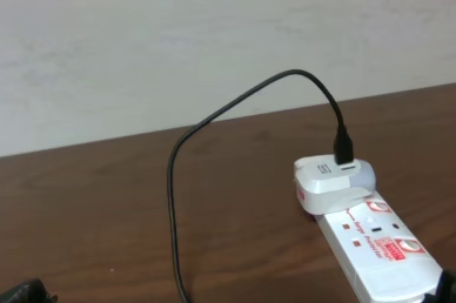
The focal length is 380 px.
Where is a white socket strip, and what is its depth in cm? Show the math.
Pixel: (391, 269)
Endpoints: (347, 276), (416, 239)
Size in pixels = √((416 − 347)² + (276 − 239)²) = 78 px
Physical size ≈ 6.3 cm
Distance = focal length × physical size / size in pixels = 380 × 6.3 / 78 = 30.7 cm
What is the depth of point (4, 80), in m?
0.547
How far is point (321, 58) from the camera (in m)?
0.596
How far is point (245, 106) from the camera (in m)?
0.617
